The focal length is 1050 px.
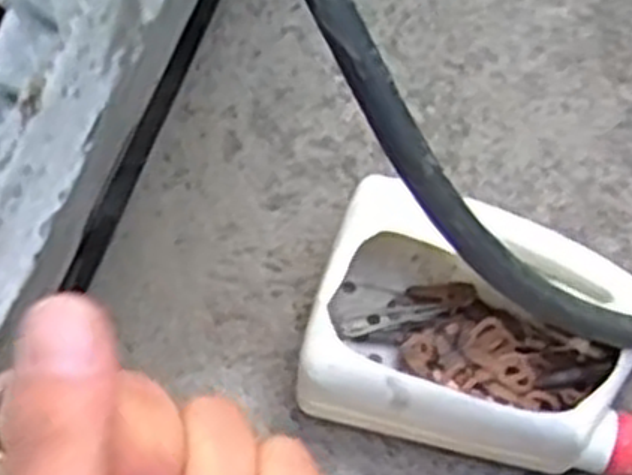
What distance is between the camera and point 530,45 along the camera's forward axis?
91.1 cm

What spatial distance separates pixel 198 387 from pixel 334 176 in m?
0.211

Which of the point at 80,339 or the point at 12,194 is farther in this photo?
the point at 12,194

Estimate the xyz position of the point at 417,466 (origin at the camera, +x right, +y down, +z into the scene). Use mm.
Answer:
(69, 157, 728)

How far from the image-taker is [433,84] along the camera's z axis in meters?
0.867

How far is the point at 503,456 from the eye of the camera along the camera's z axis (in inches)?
27.94

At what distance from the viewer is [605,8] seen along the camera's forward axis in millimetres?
924

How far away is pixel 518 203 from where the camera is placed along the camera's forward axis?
2.719ft

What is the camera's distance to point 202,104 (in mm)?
863

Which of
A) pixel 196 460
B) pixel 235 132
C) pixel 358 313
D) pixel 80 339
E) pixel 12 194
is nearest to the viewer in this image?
pixel 80 339

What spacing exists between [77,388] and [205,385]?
0.532 meters

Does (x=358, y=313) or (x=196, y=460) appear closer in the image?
(x=196, y=460)

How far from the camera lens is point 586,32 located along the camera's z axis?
91.2 cm

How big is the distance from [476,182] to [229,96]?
0.708 feet

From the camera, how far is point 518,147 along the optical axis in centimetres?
84.6

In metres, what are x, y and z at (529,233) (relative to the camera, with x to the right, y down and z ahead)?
(0.151, -0.003, 0.746)

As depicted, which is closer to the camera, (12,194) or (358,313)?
(12,194)

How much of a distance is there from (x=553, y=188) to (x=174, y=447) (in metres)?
0.625

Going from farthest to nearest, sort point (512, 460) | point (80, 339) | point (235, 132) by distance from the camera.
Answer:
point (235, 132) → point (512, 460) → point (80, 339)

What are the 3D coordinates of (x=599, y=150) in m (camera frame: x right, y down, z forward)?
(0.231, -0.071, 0.852)

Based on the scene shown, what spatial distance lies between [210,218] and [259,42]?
17.6 centimetres

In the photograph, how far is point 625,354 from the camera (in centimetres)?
68.7

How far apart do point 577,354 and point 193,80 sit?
14.90 inches
